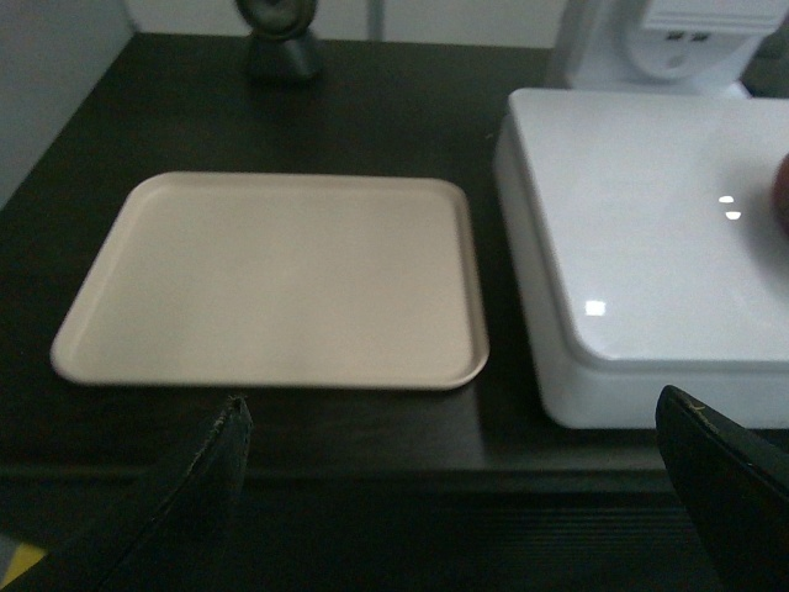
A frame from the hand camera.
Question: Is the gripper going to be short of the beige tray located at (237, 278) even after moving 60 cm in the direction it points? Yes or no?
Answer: no

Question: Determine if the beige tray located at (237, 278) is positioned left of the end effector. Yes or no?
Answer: yes

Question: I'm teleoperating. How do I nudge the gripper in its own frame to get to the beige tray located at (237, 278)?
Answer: 14.4 cm to the left, 11.6 cm down, 28.7 cm forward

